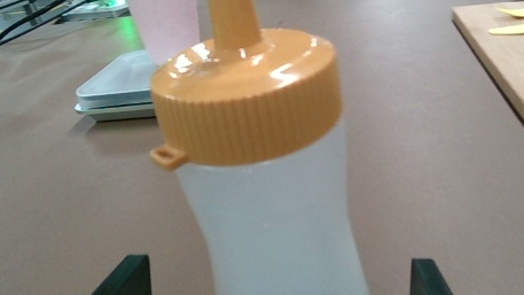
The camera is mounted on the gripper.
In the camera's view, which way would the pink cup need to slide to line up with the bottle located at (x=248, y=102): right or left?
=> right
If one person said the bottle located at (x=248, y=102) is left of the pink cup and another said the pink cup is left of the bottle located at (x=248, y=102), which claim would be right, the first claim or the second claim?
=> the second claim
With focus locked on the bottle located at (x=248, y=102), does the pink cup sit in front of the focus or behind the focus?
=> behind the focus
